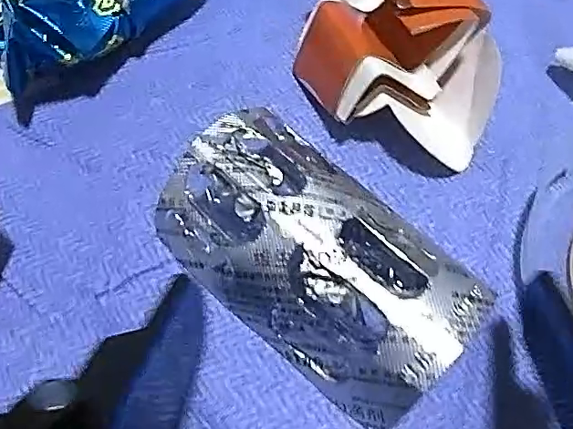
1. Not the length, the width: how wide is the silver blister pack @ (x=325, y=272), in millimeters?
40 mm
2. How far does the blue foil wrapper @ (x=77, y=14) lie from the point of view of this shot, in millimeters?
142 mm
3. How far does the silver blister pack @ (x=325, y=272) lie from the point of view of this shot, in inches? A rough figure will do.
4 in
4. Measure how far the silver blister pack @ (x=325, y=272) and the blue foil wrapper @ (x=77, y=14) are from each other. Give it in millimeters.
101 mm
